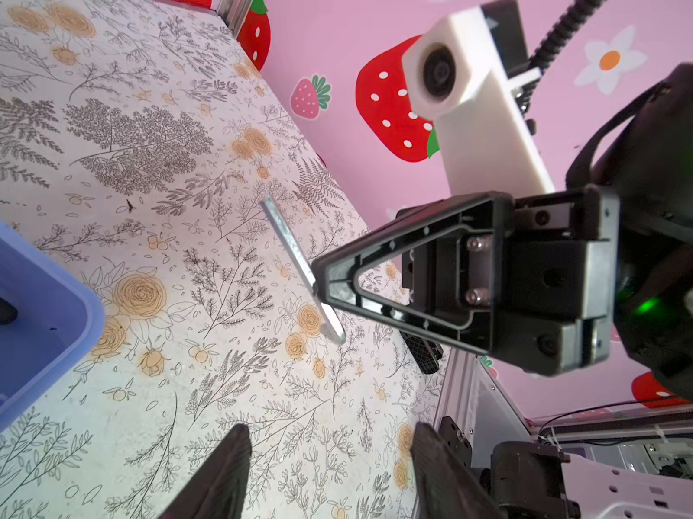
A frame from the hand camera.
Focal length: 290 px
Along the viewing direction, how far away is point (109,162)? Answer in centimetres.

Close to 27.5 centimetres.

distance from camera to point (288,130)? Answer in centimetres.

It's about 50.9 centimetres away.

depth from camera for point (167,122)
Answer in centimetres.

Looks like 34.2 centimetres.

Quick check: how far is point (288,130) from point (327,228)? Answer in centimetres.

Approximately 18.2 centimetres.

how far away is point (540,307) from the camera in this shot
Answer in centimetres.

Roughly 11.9 centimetres from the viewpoint.

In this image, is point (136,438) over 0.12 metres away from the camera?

yes

